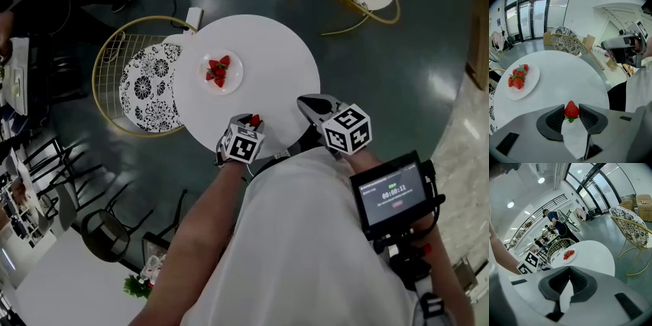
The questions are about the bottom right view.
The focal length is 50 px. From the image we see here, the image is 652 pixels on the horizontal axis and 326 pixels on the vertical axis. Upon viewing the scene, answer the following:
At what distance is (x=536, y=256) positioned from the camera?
0.186 metres

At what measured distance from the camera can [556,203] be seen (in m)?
3.564

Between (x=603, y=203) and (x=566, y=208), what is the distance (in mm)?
3312

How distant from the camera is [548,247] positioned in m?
1.939

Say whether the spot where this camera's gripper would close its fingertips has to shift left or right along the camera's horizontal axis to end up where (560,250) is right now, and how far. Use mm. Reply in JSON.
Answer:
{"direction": "left", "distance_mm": 160}

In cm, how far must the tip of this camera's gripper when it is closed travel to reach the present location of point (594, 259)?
17.0

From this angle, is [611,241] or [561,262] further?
[611,241]

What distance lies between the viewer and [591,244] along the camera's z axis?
0.319 meters

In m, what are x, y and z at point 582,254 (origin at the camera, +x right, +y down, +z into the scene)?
(0.075, 0.063, 0.305)

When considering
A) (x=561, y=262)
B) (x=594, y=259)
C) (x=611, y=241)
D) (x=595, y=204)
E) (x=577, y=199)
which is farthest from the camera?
(x=577, y=199)

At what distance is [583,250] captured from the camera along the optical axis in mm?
325

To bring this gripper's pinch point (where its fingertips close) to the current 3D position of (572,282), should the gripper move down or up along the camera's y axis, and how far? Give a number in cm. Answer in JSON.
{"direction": "down", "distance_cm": 2.8}

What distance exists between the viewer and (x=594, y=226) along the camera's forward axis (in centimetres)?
237.3

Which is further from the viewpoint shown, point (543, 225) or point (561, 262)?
point (543, 225)

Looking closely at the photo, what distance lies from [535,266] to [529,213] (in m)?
5.631

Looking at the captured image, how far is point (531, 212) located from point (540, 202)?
1.267 meters

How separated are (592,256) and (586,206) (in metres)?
4.702

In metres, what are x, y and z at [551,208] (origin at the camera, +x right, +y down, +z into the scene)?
(-1.787, -3.339, 3.641)

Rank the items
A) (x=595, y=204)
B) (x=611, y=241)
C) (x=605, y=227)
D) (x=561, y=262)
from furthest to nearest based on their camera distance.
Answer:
(x=595, y=204), (x=605, y=227), (x=611, y=241), (x=561, y=262)

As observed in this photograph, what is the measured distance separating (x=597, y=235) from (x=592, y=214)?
269.5cm

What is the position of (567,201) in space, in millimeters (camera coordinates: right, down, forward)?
(-315, -4057, 3598)

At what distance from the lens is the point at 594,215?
337.5 cm

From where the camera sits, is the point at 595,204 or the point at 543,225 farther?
the point at 543,225

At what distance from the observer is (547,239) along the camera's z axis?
10.903ft

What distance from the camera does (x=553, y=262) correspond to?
45.5 cm

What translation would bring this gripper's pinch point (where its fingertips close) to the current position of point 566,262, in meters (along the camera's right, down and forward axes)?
(-0.023, 0.076, 0.217)

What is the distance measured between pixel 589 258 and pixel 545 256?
3.090 metres
